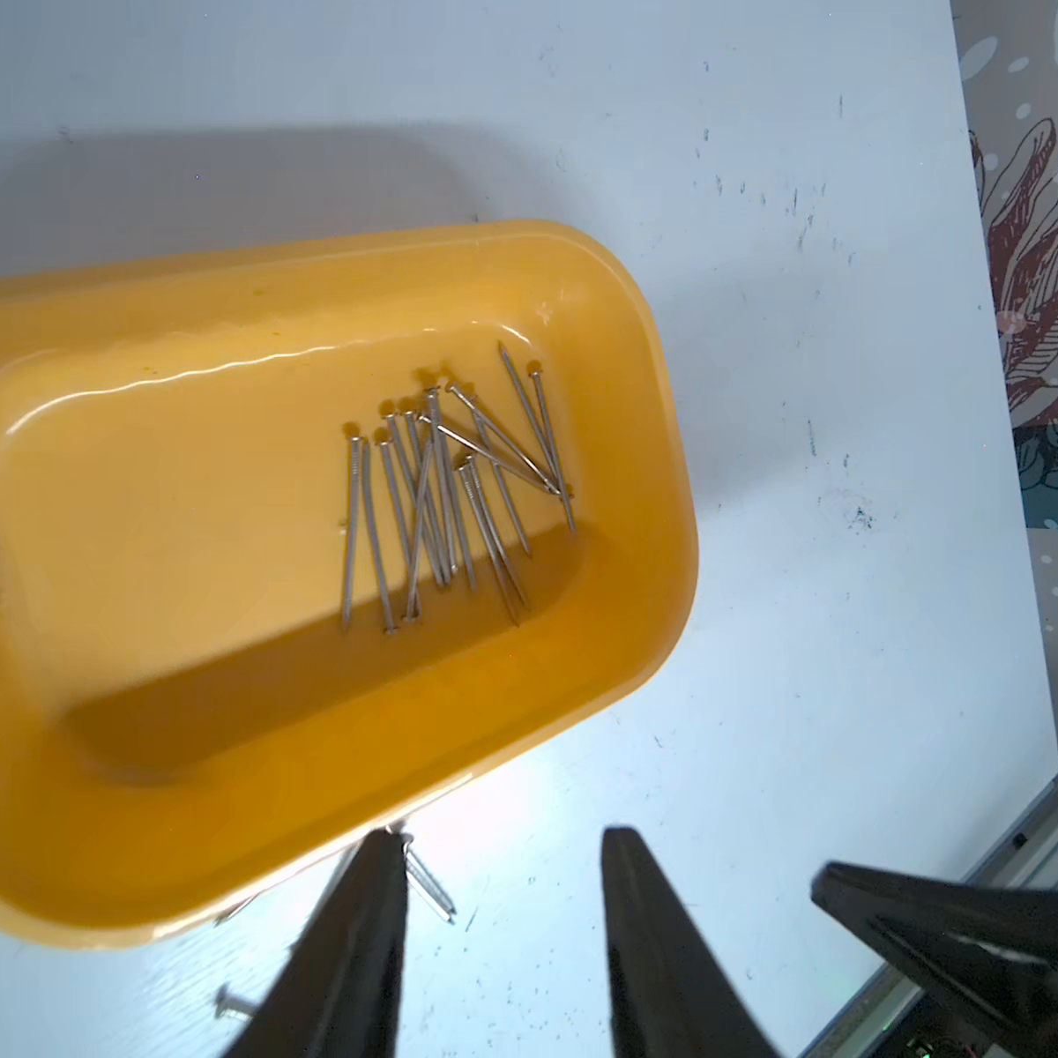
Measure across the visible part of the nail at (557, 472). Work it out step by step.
Real size ≈ 7.3 cm
Edge pixels: (534, 372), (572, 533)
Size in pixels = √((572 − 534)² + (533 − 372)²) = 165 px
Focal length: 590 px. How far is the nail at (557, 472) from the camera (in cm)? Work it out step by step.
Depth = focal length × real size ÷ size in pixels = 590 × 7.3 ÷ 165 = 26.1 cm
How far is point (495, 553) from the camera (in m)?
0.269
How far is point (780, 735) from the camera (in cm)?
35.7
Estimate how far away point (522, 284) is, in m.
0.243
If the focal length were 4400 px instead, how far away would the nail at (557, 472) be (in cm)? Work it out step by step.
Depth = focal length × real size ÷ size in pixels = 4400 × 7.3 ÷ 165 = 194.7 cm
